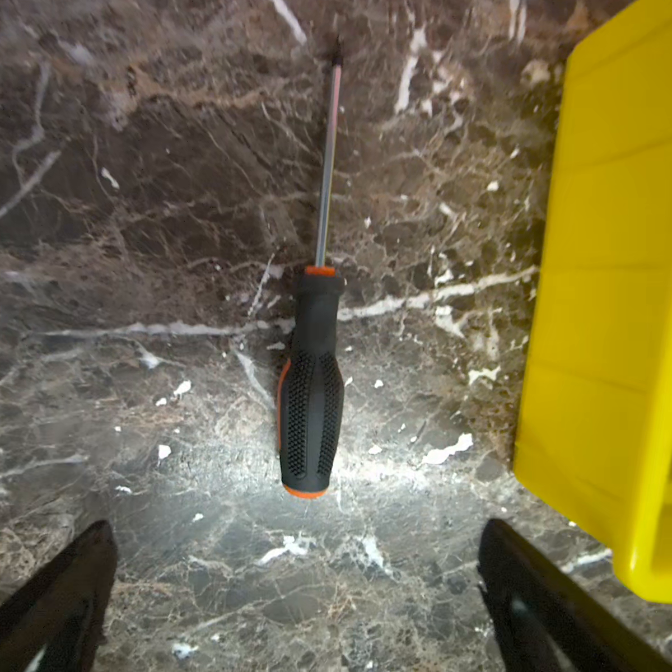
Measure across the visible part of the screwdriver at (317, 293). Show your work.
True size ≈ 19.8 cm
Edge pixels: (302, 497), (337, 42)
Size in pixels = sqrt((337 - 302)^2 + (497 - 42)^2) = 456 px
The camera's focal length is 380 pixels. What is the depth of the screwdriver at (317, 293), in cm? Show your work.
Distance = focal length * true size / size in pixels = 380 * 19.8 / 456 = 16.5 cm
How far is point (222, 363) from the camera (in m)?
0.183
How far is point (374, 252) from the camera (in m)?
0.191
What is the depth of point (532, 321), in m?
0.205
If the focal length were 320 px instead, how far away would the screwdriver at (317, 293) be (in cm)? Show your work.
Distance = focal length * true size / size in pixels = 320 * 19.8 / 456 = 13.9 cm
